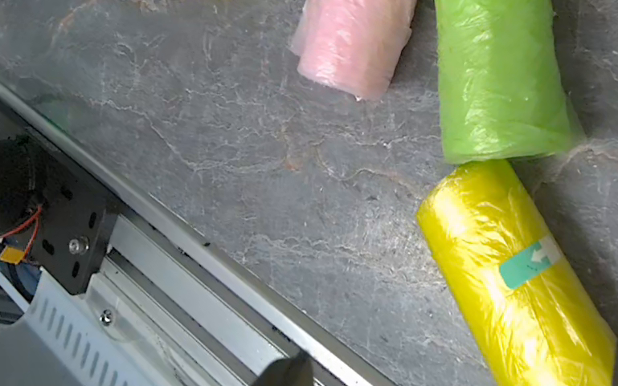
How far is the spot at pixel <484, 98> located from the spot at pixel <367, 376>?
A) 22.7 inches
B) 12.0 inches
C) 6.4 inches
C) 6.4 inches
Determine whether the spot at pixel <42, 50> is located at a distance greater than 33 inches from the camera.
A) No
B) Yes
A) No
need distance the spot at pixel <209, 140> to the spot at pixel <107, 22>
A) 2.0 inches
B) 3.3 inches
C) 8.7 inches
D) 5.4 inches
D) 5.4 inches
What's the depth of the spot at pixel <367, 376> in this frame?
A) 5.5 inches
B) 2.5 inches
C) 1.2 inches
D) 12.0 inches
D) 12.0 inches
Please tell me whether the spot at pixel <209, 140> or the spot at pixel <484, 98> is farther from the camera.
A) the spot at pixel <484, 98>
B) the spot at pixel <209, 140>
B) the spot at pixel <209, 140>
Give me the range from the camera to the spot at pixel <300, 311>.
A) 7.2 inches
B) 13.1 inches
B) 13.1 inches
